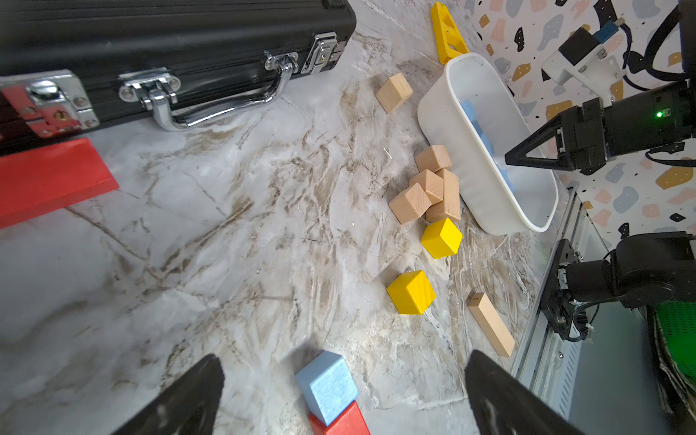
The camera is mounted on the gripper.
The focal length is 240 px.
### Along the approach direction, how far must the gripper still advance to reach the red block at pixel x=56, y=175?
Roughly 74 millimeters.

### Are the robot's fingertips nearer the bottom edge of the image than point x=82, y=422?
No.

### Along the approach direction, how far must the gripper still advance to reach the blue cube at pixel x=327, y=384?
Roughly 42 millimeters.

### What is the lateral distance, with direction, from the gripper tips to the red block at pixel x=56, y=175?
Left by 164 millimeters.

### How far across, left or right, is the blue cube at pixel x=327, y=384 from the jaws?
Left by 12 millimeters.

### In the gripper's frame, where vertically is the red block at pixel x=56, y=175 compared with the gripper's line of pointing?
Up by 49 millimeters.

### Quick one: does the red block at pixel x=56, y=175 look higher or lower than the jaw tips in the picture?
Higher.

